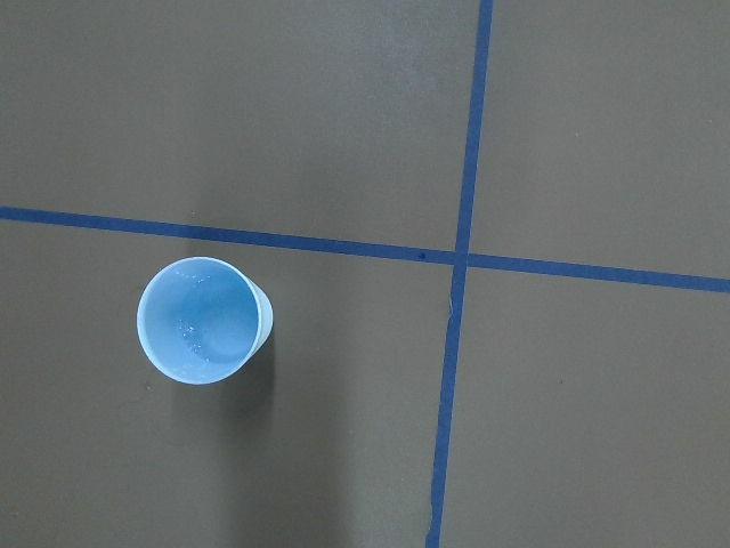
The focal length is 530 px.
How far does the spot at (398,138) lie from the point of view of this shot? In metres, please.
About 0.409m.
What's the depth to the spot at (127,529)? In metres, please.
About 0.402m.
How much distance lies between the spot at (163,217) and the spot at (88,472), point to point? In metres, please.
About 0.205m.
